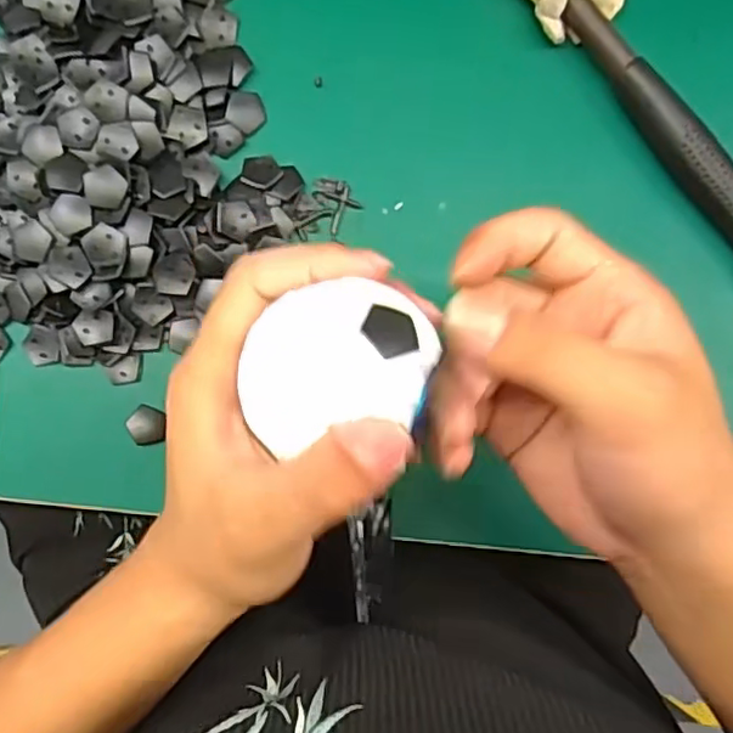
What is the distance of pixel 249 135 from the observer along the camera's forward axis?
0.343 metres

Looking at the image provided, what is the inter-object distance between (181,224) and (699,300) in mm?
251

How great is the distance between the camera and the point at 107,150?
0.316 meters

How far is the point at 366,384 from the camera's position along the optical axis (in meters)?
0.201

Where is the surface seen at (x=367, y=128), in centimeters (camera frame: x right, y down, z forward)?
(-0.1, -11.3, 35.3)

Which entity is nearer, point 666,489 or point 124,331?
point 666,489

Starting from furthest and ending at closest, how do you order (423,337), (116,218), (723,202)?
(723,202) → (116,218) → (423,337)

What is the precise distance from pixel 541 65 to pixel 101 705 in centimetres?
33.9

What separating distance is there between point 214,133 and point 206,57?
33 millimetres

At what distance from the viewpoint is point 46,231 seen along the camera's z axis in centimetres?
31.6

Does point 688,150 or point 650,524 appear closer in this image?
point 650,524

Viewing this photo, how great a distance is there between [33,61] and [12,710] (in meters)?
0.280

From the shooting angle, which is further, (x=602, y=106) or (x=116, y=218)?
(x=602, y=106)

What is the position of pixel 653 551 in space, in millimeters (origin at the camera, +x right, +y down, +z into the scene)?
(95, 63, 243)

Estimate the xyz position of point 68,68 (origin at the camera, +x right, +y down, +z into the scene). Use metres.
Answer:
(-0.134, -0.133, 0.318)

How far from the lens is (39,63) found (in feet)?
1.044

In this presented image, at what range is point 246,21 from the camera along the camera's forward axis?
34.4 cm

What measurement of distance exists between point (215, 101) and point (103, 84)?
1.99 inches

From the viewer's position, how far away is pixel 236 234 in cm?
33.1

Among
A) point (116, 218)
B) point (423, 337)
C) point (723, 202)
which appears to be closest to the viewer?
point (423, 337)

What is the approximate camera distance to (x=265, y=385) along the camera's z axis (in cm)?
21.5

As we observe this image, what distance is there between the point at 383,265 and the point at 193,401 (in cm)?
7.4

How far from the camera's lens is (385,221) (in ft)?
1.149
